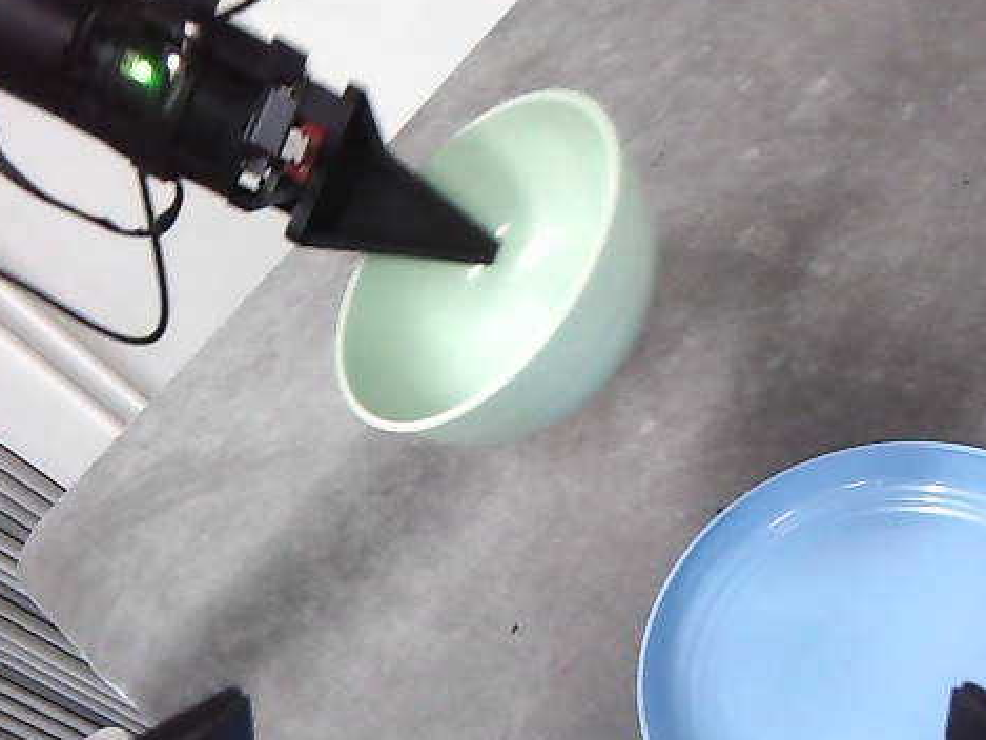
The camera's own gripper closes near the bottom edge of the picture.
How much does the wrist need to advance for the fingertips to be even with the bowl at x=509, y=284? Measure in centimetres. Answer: About 31.9 cm.
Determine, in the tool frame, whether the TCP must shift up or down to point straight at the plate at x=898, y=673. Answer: Down.
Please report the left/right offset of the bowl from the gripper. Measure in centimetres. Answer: 4.0 cm left.
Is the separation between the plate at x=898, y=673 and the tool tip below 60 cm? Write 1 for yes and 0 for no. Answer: 1
